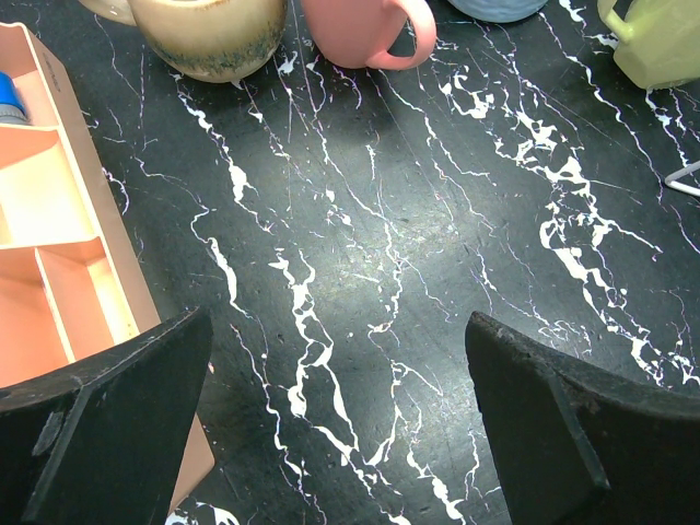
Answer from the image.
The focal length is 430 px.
To reach the yellow-green mug near (x=657, y=54), the hand has to go right.
The gripper's remaining advance to be level with the pink mug near (x=353, y=32) is 211 millimetres.
The axial distance from the jaws to the yellow-green mug near (x=657, y=54) is 218 millimetres.
